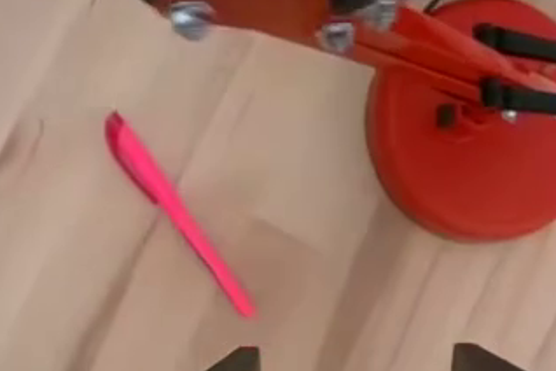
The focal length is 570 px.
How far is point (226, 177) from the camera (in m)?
0.333
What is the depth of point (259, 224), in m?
0.337
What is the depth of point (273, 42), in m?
0.335
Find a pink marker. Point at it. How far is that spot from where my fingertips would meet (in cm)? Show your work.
Where the fingertips would meet: at (361, 368), depth ≈ 10.9 cm
Pink marker: at (130, 153), depth ≈ 32.2 cm
Forward = object depth - fingertip depth = 32.2 - 10.9 = 21.3 cm
Right of the fingertips ≈ -11.0 cm
Down from the fingertips ≈ -8.6 cm
Total distance = sqrt(forward^2 + right^2 + down^2) = sqrt(21.3^2 + (-11.0)^2 + (-8.6)^2) = 25.5 cm
